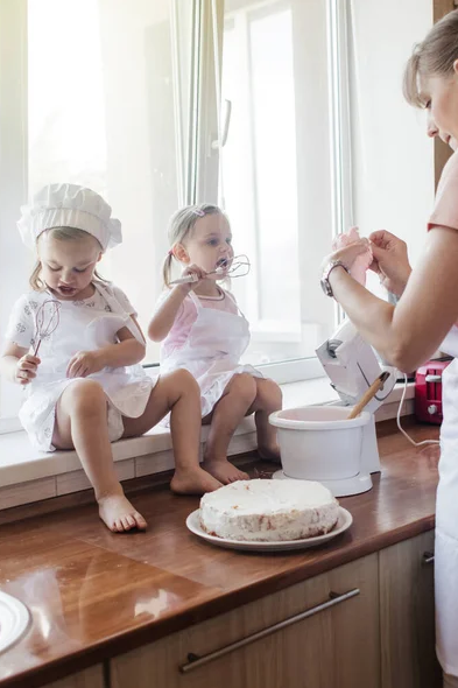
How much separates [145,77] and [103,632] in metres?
1.55

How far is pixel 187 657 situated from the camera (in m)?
1.15

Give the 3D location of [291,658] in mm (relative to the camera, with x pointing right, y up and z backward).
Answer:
(98, -488, -1296)

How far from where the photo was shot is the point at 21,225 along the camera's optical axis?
172cm

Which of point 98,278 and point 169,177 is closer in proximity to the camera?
point 98,278

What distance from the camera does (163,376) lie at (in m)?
1.79

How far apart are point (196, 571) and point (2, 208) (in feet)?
3.26

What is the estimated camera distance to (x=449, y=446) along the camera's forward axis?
138cm

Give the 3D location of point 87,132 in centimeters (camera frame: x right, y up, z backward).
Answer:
(-35, 52, -207)

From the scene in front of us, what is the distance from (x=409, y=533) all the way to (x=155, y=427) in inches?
25.6

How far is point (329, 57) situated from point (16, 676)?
2365mm

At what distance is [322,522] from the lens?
139 cm

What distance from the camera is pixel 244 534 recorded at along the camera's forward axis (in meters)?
1.37

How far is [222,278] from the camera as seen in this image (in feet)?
6.48

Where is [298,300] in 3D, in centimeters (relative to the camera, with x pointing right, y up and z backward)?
(23, 15, -279)

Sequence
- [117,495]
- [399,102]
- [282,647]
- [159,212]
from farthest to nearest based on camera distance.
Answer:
[399,102] → [159,212] → [117,495] → [282,647]

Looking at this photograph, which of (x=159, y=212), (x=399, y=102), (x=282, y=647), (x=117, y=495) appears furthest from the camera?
(x=399, y=102)

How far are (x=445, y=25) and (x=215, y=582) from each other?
36.1 inches

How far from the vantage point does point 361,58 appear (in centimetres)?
280

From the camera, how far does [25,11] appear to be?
72.9 inches

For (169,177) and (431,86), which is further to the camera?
(169,177)

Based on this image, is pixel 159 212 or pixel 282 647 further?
pixel 159 212

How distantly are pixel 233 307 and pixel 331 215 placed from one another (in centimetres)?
95
